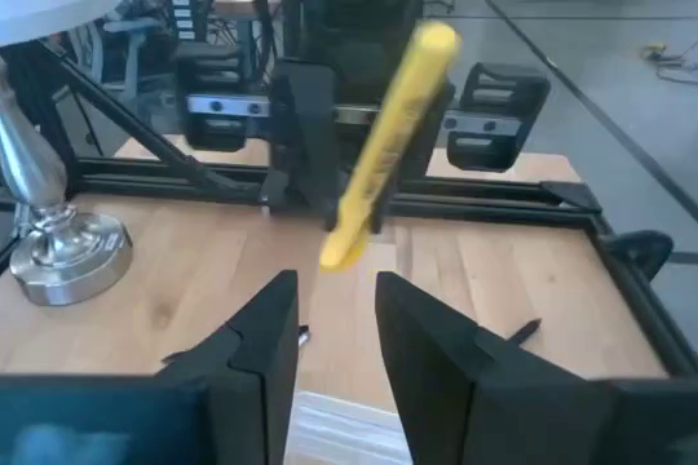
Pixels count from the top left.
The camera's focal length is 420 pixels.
Input: Depth of the metal stand at 48,221 from the viewer? Measure in m. Roughly is fine.
Output: 0.45
Input: To grab the metal stand at 48,221, do I steer left or right?
Output: left
